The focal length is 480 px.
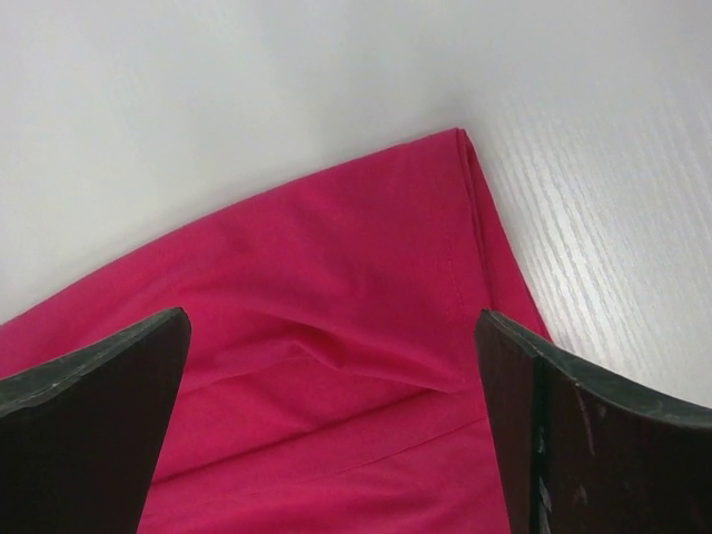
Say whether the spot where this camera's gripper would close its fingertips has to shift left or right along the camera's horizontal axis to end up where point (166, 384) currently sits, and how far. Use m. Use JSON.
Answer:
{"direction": "left", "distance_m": 0.043}

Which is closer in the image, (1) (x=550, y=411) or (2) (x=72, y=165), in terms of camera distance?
(1) (x=550, y=411)

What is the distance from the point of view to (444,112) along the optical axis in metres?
0.220

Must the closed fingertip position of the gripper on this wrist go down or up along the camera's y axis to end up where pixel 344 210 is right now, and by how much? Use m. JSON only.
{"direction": "up", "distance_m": 0.045}

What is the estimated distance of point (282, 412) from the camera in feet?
0.868

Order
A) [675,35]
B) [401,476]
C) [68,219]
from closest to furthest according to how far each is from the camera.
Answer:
[675,35]
[401,476]
[68,219]

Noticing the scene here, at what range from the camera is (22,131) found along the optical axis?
27.4 cm

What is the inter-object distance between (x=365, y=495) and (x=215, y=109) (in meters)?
0.221

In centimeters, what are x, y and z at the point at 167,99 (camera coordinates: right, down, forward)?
(-10.1, -8.9, 25.0)

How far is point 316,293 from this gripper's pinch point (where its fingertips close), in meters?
0.099

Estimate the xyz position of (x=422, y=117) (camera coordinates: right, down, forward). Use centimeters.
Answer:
(3.1, -7.0, 22.3)

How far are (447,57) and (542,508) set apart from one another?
0.614 feet

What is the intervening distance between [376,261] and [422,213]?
3.3cm

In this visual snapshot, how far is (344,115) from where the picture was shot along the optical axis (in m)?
0.231

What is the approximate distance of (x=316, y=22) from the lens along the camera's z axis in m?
0.227

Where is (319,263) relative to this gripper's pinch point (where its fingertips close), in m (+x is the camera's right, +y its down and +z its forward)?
(-0.009, -0.019, 0.096)

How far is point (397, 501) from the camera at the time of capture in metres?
0.256

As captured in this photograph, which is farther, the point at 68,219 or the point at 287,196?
the point at 68,219

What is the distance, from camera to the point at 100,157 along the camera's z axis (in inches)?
10.44

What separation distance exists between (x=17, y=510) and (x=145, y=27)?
0.246m

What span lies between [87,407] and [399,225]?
0.542ft

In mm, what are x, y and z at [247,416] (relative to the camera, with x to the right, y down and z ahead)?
(-62, 85, 270)

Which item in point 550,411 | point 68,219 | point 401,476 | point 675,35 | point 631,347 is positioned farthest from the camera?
point 68,219

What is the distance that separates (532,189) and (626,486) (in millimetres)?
169

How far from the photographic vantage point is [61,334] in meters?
0.288

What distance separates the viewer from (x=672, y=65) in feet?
0.648
